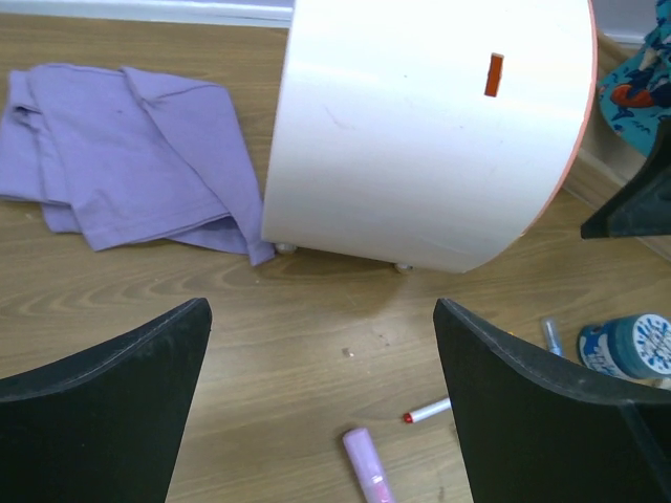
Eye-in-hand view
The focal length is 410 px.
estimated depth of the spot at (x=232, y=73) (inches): 18.3
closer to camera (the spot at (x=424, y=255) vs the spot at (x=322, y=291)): spot at (x=424, y=255)
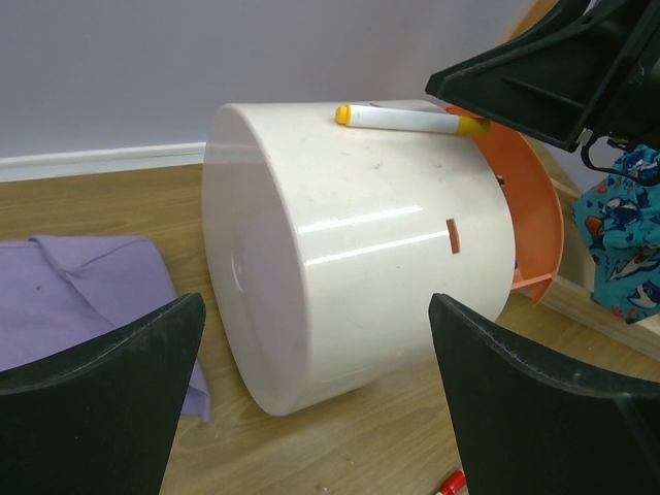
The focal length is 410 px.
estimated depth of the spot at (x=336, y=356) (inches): 9.2
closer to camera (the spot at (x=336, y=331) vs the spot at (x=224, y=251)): spot at (x=336, y=331)
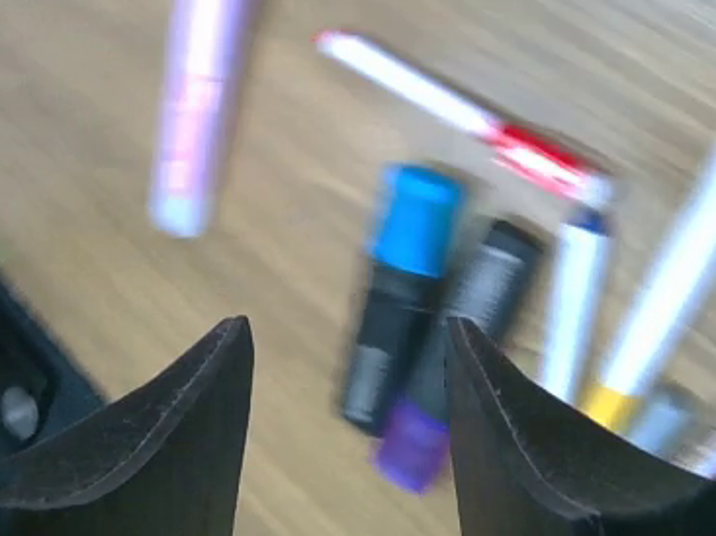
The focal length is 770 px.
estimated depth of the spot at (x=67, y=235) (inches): 15.6
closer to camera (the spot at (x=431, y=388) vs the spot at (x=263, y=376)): spot at (x=431, y=388)
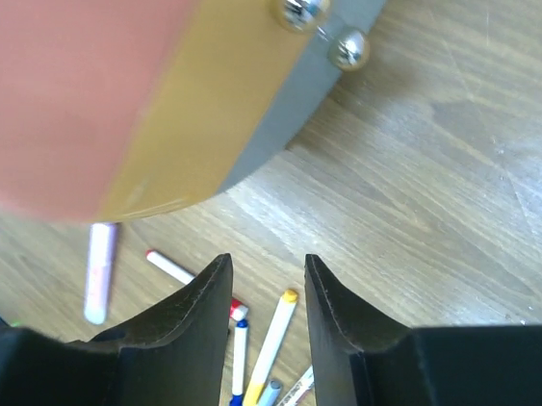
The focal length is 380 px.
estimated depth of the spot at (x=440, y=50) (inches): 9.5
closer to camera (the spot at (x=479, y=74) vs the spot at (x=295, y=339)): spot at (x=479, y=74)
